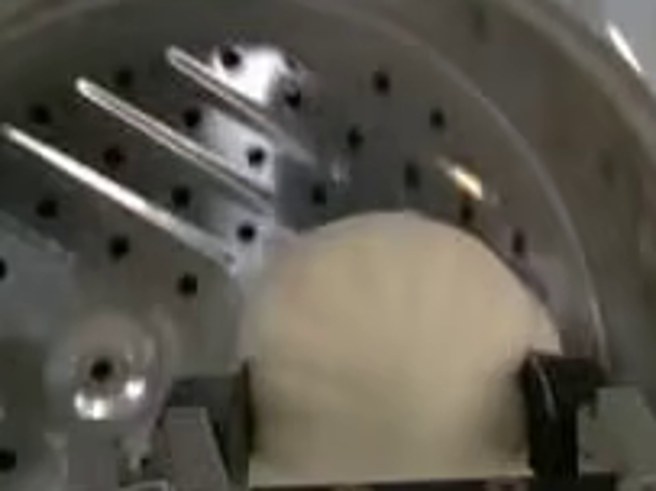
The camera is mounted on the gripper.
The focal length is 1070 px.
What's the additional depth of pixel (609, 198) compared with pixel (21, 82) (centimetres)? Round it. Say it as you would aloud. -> Five centimetres
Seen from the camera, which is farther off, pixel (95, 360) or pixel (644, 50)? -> Pixel (644, 50)
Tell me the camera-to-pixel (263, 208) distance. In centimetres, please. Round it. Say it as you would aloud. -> Thirty-five centimetres
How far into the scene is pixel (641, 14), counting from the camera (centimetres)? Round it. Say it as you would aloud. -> Fifty-eight centimetres
